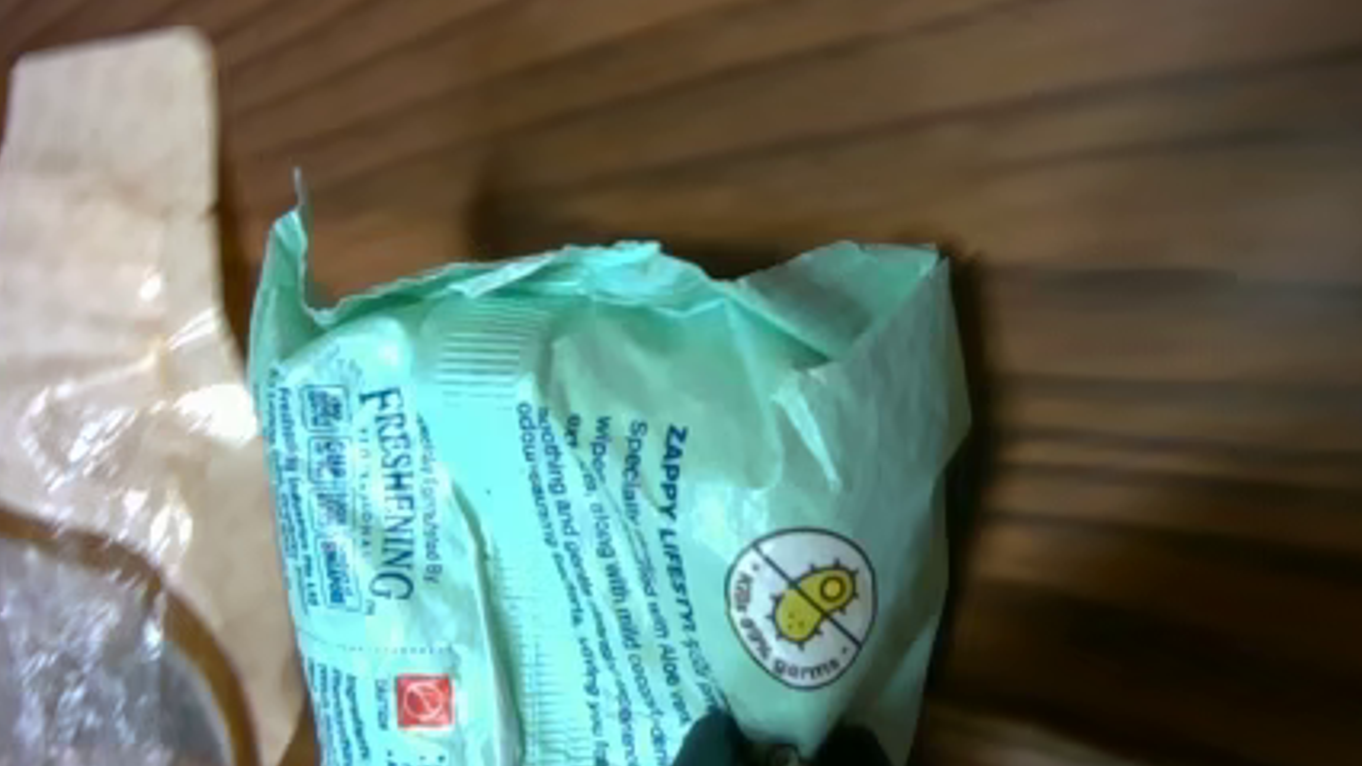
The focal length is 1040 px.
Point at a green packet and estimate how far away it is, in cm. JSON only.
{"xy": [610, 447], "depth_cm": 8.8}
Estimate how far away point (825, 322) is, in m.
0.085
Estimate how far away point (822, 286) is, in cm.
9.1
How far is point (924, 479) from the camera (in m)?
0.088
